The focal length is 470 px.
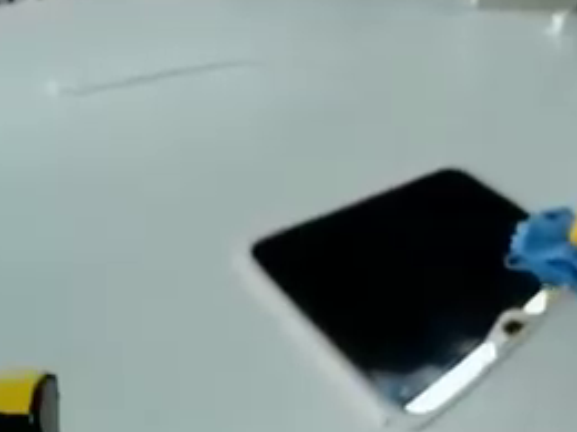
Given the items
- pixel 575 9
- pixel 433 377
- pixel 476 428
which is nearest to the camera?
pixel 476 428

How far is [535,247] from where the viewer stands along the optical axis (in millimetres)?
318

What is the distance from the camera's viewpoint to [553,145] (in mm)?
506

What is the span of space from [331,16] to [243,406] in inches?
32.43

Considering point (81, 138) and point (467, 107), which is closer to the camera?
point (81, 138)

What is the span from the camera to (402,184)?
39.8 cm

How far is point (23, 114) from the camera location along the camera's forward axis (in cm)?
45.8

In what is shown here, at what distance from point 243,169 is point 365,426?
24.8 centimetres

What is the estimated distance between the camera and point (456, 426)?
22.4 cm

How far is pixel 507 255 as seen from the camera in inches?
12.99

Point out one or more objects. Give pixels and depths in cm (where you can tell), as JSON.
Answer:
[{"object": "round white table", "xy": [87, 229], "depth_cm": 32.5}, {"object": "dark rectangular mirror", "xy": [402, 278]}]

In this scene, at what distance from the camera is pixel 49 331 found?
250 millimetres

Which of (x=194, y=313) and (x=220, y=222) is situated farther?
(x=220, y=222)

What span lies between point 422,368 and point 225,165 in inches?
9.60

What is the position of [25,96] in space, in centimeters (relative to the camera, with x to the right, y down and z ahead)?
(-32.0, -13.7, 49.2)

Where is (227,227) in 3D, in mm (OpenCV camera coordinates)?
(-45, 8, 344)

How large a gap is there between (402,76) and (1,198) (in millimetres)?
533

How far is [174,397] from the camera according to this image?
0.753 feet
